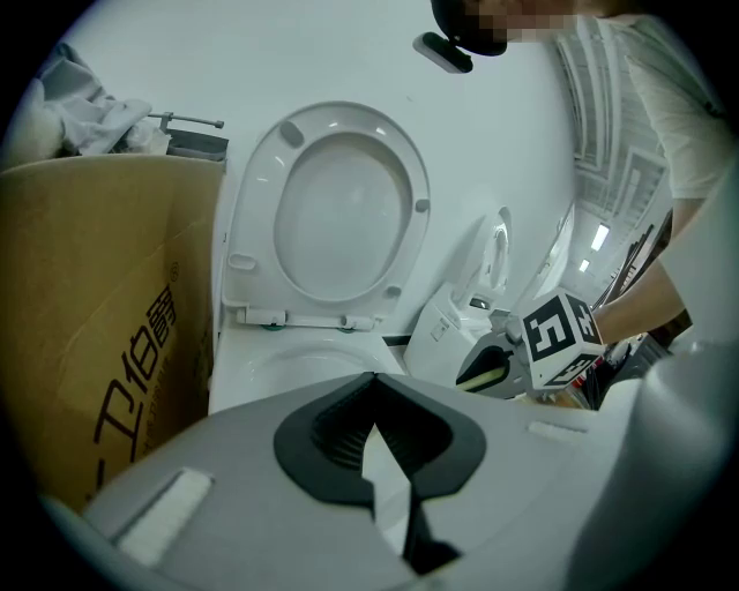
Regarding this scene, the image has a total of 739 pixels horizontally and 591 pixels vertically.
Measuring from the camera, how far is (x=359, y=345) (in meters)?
0.384

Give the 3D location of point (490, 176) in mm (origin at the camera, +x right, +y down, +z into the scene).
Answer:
(555, -550, 638)

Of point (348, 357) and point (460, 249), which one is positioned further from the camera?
point (460, 249)

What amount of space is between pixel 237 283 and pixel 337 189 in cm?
21.8

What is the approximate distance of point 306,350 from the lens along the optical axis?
13.46 inches

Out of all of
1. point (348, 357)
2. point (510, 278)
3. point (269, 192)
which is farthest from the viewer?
point (510, 278)

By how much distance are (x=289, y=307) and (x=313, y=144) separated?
27.3 cm

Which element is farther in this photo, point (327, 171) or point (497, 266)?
point (497, 266)

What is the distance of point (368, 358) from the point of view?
0.377 metres

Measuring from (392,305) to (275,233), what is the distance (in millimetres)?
289

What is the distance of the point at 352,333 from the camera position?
40.5 cm

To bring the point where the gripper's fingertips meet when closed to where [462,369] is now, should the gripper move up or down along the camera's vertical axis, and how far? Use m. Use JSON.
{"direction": "down", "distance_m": 0.068}

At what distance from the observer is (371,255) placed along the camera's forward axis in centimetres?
34.0

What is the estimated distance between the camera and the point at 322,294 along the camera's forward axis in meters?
0.330

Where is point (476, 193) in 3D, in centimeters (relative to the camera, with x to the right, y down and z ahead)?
(47.4, -45.3, 66.3)

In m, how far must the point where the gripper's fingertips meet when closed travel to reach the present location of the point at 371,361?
0.287

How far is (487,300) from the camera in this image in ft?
2.693

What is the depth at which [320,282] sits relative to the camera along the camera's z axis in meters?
0.318

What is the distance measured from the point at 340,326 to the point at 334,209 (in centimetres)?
24.0

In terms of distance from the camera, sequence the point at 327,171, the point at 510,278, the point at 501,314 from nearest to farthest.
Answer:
the point at 327,171, the point at 510,278, the point at 501,314

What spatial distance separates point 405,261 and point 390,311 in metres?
0.128

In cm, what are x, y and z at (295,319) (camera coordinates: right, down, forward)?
(-15.3, 5.3, 32.8)

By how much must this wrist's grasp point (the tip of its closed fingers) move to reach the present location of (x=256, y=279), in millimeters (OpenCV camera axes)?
(-190, -73, 137)

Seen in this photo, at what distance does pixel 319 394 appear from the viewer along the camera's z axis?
79 mm

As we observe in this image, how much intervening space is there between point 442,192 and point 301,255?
23.42 inches

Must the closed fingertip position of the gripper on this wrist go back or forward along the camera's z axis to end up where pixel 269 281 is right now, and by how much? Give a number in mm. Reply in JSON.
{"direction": "forward", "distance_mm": 148}

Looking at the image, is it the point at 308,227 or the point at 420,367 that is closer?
the point at 308,227
